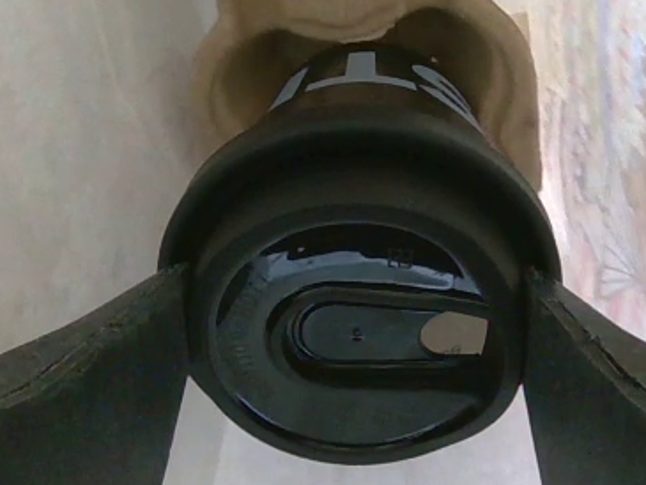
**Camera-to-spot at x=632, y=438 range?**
8.0 centimeters

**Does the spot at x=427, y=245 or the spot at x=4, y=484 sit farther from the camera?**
the spot at x=427, y=245

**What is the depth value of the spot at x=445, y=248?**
12.6 centimeters

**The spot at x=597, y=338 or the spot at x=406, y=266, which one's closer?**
the spot at x=597, y=338

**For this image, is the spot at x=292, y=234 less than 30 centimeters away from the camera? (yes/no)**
yes

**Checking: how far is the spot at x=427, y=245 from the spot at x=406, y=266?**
0.6 centimeters

